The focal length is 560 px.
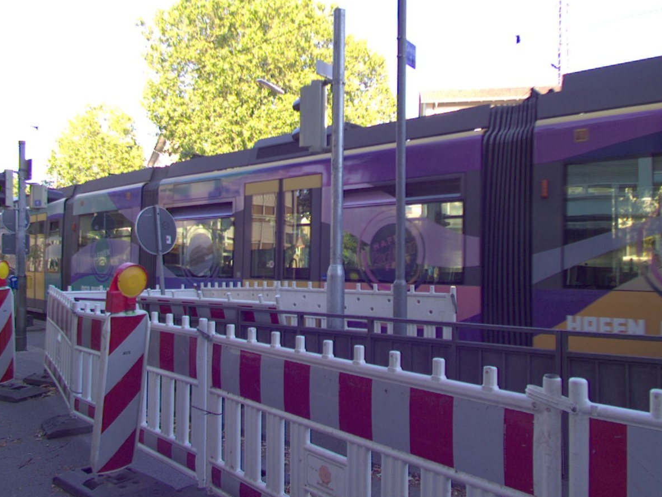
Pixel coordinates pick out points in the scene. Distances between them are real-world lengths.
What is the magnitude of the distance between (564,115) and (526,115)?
1.43ft

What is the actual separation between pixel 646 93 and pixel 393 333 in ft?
11.1

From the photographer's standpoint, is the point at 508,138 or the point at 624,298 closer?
the point at 624,298

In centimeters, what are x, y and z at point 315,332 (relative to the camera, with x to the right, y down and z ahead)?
(-19, 94, 648)

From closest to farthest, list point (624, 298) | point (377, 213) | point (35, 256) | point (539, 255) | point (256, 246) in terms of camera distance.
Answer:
point (624, 298), point (539, 255), point (377, 213), point (256, 246), point (35, 256)

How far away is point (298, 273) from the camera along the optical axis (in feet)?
25.8

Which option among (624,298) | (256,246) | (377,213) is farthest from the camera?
(256,246)

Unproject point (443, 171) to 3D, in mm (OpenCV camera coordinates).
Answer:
(1298, -867, 6592)

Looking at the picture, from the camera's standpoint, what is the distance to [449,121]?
685 cm

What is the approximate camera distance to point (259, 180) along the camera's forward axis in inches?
330

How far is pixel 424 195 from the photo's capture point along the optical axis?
7598 mm

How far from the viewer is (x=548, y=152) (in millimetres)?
5918

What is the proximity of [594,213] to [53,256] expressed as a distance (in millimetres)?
11680

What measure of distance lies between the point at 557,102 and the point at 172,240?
4.76 metres

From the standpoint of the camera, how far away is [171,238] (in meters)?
7.10

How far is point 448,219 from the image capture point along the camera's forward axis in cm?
657

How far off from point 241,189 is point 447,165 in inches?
136

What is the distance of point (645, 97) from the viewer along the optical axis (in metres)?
5.55

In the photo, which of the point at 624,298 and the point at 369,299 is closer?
the point at 624,298

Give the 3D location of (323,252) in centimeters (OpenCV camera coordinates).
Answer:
(-11, 5, 755)

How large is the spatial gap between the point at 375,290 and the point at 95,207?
764cm

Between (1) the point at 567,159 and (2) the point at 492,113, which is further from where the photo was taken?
(2) the point at 492,113

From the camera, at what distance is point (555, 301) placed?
5.80m
